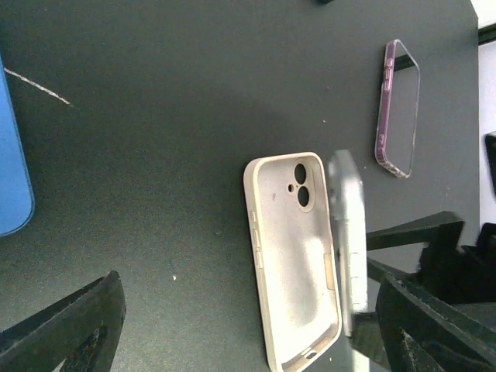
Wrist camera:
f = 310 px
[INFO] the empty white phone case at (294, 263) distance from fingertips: 0.137m
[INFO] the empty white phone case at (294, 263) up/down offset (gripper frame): 0.077m down
